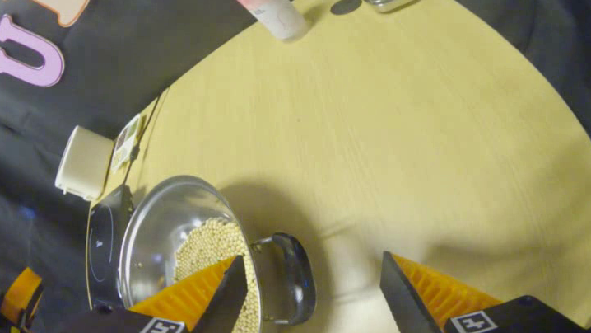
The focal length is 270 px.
Is pixel (453, 124) more than 400 mm from where the picture was taken? Format: JSON
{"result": false}
Is pixel (221, 70) more than 200 mm from where the picture was taken? Format: JSON
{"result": true}
Is pixel (106, 35) more than 200 mm from where the picture was taken? Format: JSON
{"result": true}
